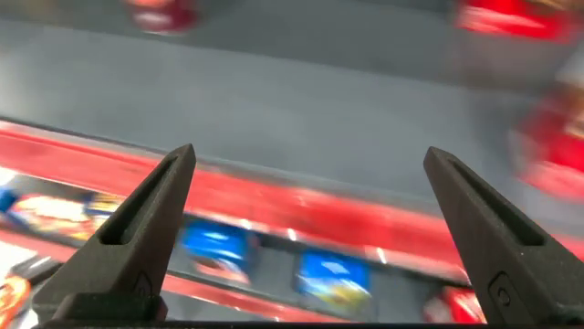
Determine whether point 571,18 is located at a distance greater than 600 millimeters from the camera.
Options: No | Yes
No
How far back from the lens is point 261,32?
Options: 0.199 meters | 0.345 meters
0.345 meters
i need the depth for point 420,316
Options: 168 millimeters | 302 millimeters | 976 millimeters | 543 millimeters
543 millimeters
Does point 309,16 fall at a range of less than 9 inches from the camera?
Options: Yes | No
No
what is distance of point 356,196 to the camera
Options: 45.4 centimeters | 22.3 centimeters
22.3 centimeters
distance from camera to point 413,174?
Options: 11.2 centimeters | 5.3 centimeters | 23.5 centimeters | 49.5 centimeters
23.5 centimeters
